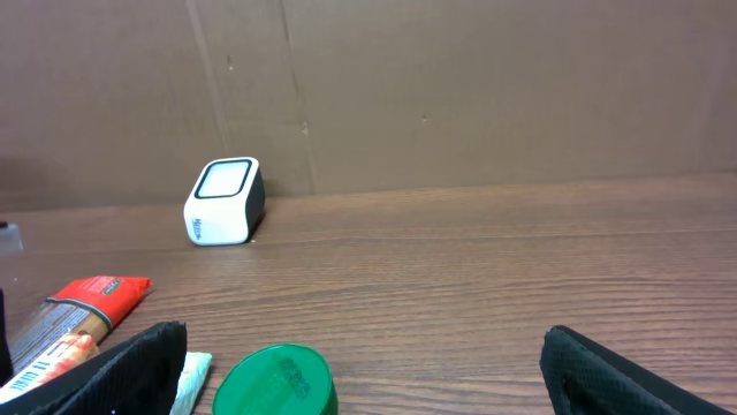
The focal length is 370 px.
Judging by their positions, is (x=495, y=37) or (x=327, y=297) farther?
(x=495, y=37)

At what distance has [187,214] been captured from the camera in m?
0.508

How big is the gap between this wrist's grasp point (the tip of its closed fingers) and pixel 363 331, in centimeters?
26.6

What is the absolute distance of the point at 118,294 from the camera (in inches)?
15.64

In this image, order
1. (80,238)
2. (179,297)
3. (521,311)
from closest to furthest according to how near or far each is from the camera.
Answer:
(521,311), (179,297), (80,238)

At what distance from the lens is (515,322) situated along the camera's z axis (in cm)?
33.7

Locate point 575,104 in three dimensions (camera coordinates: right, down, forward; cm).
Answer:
(30.8, -14.9, 54.3)

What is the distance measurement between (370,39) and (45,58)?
539 mm

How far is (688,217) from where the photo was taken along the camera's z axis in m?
0.463

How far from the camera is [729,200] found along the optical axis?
490 mm

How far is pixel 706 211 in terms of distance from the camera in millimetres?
469

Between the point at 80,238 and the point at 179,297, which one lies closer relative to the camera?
the point at 179,297

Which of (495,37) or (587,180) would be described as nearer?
(495,37)

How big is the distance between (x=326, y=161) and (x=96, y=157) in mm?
432

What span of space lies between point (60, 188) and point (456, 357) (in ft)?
2.621

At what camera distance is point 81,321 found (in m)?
0.356

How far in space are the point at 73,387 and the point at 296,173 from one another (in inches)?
23.23

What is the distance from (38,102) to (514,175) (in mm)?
822

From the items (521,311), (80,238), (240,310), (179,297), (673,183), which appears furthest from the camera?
(80,238)

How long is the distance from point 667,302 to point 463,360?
7.97 inches

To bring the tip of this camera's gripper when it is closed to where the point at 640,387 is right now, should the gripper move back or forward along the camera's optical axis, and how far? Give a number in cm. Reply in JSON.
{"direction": "back", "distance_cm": 3.2}

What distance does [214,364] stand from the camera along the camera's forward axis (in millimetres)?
329

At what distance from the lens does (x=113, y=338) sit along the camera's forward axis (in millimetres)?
374

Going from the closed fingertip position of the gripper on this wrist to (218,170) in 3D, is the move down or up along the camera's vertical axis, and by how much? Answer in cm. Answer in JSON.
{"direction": "up", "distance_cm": 8.9}

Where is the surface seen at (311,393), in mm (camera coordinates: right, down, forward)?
(-29, 101, 200)

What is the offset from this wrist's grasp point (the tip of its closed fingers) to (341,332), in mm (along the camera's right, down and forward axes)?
(-22, 83, 254)

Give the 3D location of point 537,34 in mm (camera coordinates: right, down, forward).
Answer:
(237, -237, 511)
